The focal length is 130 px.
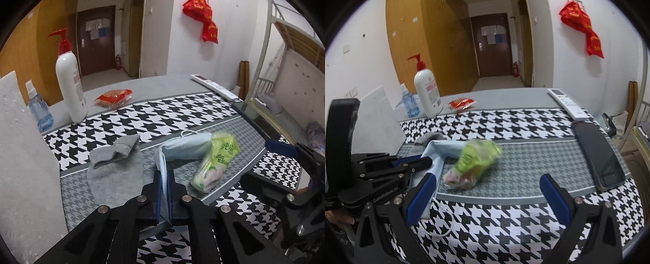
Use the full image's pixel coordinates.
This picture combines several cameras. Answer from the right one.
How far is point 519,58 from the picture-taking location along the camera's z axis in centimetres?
270.5

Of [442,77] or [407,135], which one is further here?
[442,77]

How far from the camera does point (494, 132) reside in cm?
25.6

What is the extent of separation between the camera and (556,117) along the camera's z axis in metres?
0.270

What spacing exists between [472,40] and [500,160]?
372.7 cm

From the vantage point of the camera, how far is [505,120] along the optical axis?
0.931 ft

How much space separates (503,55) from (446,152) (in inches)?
147.37

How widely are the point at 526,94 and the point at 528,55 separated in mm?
2375

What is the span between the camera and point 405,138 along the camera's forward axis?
28.2 cm

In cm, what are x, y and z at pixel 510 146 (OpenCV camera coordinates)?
(4.1, 1.5, 22.0)

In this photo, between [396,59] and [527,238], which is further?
[396,59]

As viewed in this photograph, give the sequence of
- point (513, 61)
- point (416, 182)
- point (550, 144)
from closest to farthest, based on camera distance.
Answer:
point (416, 182), point (550, 144), point (513, 61)

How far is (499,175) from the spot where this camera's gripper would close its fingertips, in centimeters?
5.5

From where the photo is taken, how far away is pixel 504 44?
2.760 m

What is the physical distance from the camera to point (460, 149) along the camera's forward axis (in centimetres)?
18.3

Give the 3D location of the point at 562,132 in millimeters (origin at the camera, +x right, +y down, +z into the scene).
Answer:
(158, -13, 229)

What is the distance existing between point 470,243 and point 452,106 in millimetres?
334

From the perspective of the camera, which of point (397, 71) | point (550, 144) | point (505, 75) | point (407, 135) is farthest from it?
point (505, 75)

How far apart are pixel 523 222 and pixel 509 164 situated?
0.303 ft

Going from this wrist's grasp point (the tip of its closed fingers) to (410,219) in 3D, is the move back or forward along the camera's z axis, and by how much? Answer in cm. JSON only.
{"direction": "back", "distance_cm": 7.3}

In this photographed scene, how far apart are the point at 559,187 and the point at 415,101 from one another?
469mm

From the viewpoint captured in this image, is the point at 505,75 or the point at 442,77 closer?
the point at 442,77

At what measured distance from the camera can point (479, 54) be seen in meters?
3.036

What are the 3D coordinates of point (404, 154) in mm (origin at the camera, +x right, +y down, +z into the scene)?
(-193, 39, 242)

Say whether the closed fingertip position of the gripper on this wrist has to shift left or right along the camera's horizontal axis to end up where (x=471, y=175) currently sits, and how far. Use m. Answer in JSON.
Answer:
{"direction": "left", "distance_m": 0.022}

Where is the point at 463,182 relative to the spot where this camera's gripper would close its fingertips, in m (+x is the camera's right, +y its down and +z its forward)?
(-0.032, 0.021, 0.023)

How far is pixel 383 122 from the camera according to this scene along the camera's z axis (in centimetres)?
19.6
